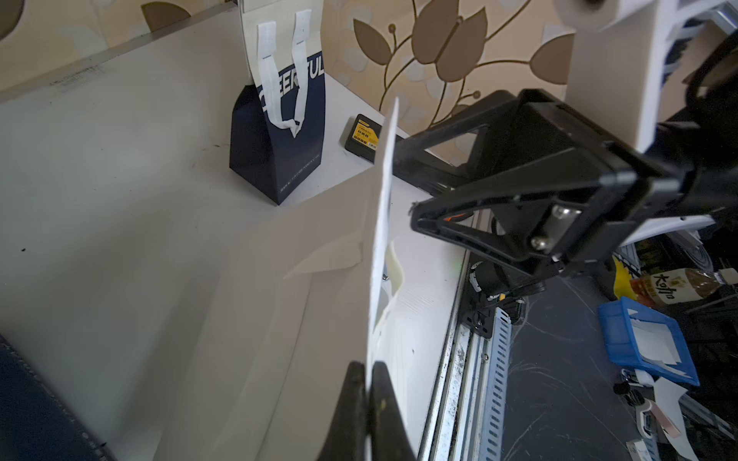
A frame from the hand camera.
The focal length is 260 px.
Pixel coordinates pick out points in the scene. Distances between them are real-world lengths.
The distance of the point at (490,43) from the point at (489,305) is about 47.9 cm.
From the lens, the point at (572,386) is about 49.2 cm away.
The distance separating the point at (572,386) and the point at (628,310) is roughly 23.4 cm.
Along the camera's viewing axis, the point at (602,324) is 59.3 cm out.
Between the point at (602,324) and the point at (619,420), the distance is 17.9 cm.
In terms of distance to the camera, between the point at (628,310) and the point at (619,420) the larger belongs to the point at (628,310).
